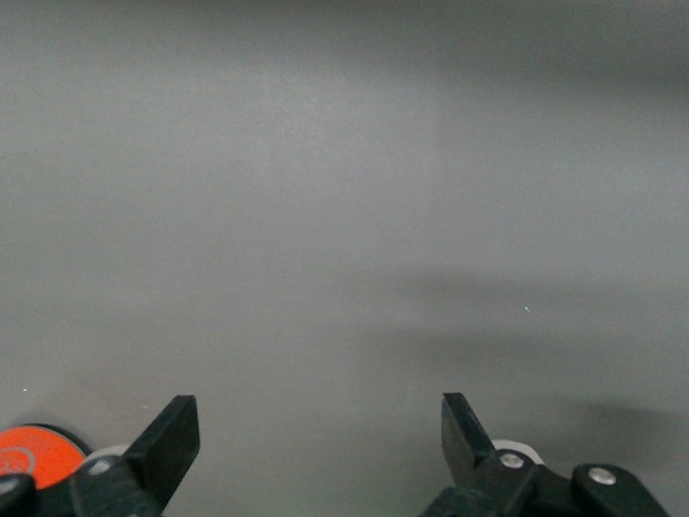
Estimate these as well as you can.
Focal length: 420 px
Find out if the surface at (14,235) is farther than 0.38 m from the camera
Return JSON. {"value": true}
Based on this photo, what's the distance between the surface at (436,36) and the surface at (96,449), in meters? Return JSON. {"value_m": 0.742}
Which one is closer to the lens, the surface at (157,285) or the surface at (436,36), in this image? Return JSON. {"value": "surface at (436,36)"}
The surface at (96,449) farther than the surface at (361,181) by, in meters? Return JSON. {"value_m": 0.108}
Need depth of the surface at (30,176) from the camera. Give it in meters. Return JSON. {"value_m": 0.548}
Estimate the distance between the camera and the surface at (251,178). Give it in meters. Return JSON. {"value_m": 0.527}
